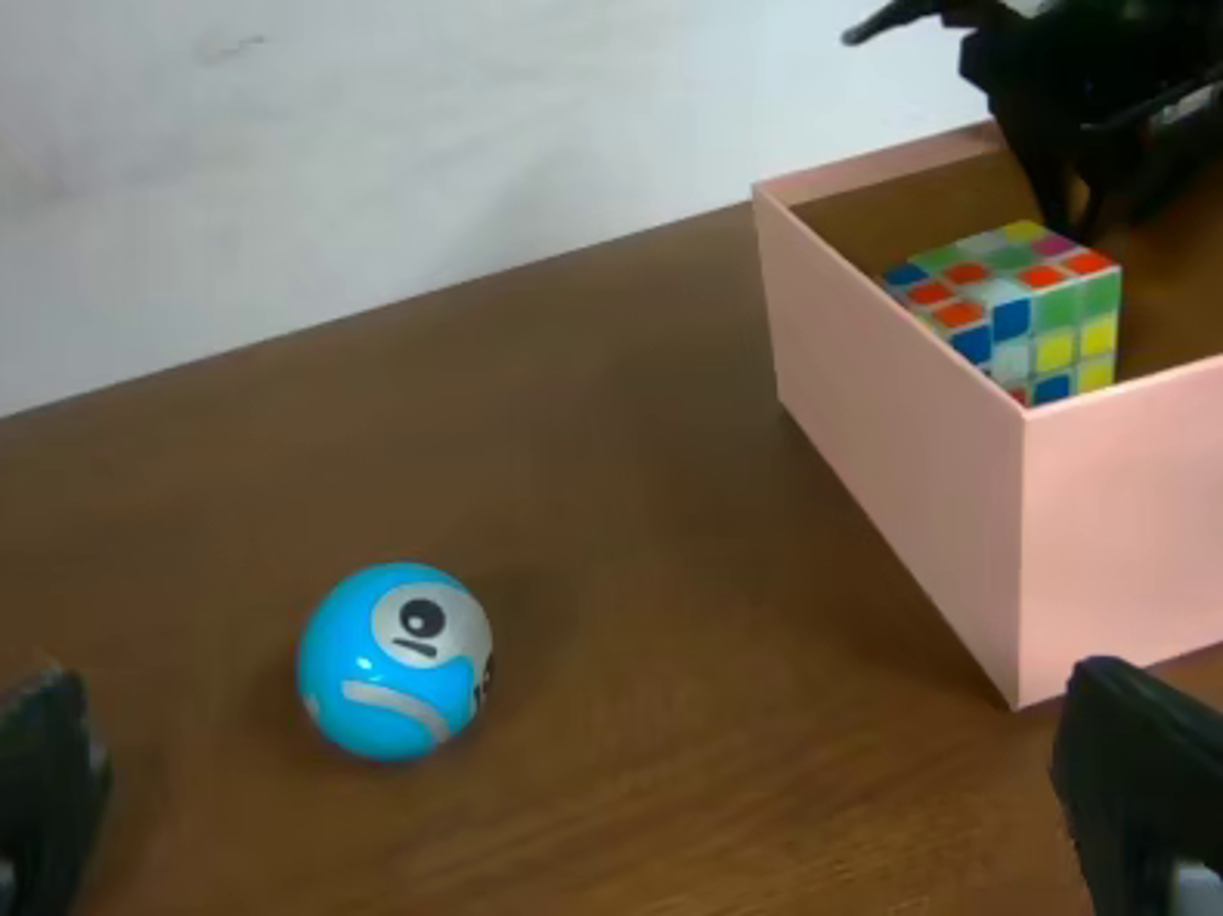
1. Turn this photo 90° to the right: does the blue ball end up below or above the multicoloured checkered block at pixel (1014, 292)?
Above
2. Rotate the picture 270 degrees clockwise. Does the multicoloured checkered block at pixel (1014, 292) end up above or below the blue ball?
Above
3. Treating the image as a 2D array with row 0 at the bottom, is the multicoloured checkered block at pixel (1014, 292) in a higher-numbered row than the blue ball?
Yes
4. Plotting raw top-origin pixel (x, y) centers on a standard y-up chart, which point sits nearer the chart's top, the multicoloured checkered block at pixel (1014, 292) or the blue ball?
The blue ball
